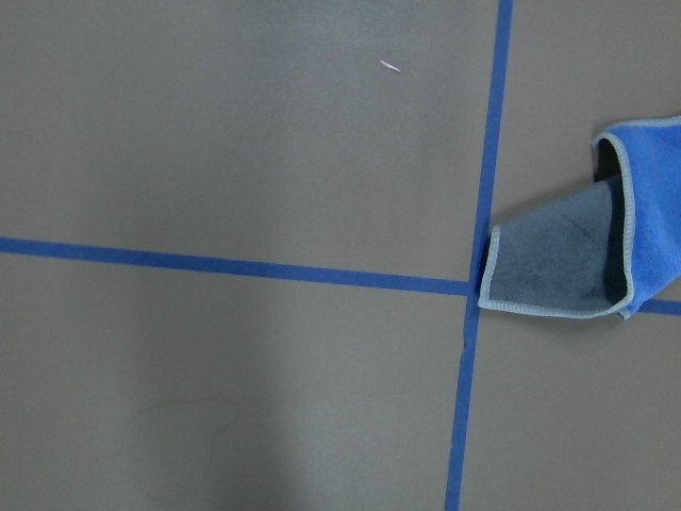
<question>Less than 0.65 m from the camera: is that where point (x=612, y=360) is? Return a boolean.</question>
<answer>true</answer>
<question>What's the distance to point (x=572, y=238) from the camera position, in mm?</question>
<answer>331</answer>
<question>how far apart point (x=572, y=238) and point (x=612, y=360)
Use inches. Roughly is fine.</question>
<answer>4</answer>
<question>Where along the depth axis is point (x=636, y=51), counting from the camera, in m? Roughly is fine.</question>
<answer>0.35</answer>
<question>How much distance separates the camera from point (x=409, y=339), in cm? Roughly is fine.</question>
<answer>34</answer>
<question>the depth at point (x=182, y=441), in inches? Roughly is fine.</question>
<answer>13</answer>
